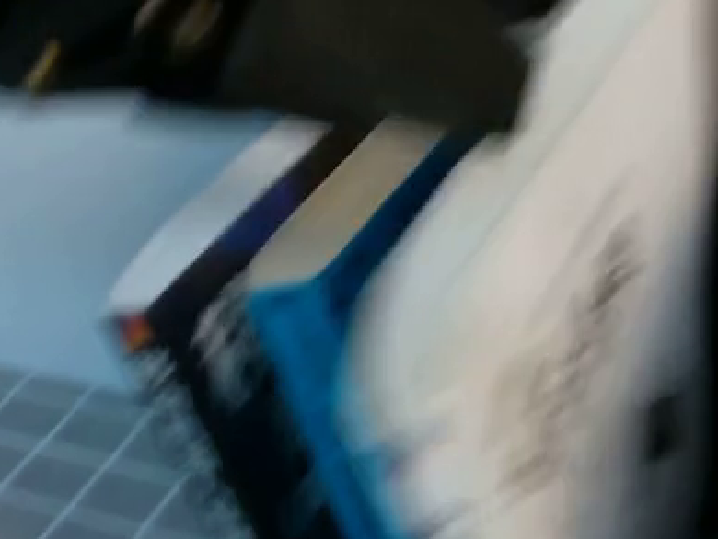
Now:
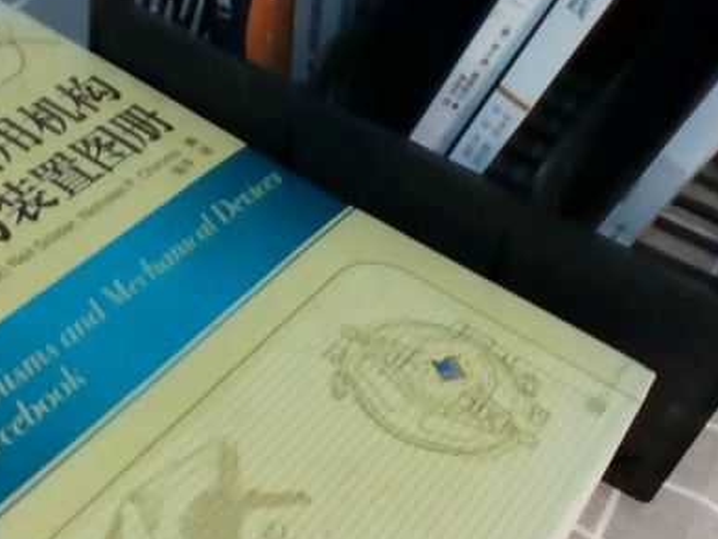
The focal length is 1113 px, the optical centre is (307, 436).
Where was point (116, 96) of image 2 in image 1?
out of view
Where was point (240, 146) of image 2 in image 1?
out of view
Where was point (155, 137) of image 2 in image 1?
out of view
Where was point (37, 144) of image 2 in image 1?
out of view
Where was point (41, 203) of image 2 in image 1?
out of view
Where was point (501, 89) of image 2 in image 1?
out of view
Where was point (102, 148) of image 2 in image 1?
out of view
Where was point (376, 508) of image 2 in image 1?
out of view
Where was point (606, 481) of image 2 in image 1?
out of view
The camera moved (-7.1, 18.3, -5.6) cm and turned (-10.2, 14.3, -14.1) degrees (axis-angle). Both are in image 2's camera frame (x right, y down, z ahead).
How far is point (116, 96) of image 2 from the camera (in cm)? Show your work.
Match in image 1: out of view, so can't triangulate
Depth by eye ~ 38.4 cm
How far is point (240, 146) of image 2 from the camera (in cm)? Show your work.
Match in image 1: out of view, so can't triangulate
Depth by eye ~ 37.9 cm
